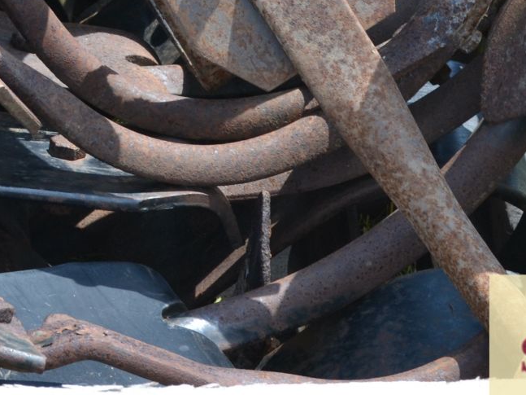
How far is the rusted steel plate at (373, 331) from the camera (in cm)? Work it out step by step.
Edge pixels: (265, 368), (447, 276)
True size ≈ 14.4 cm
Apparent size = √((447 - 265)² + (368 - 276)²) = 204 px
Focal length ≈ 3610 px
Distance from the camera = focal length × true size / apparent size = 3610 × 14.4 / 204 = 254.8 cm
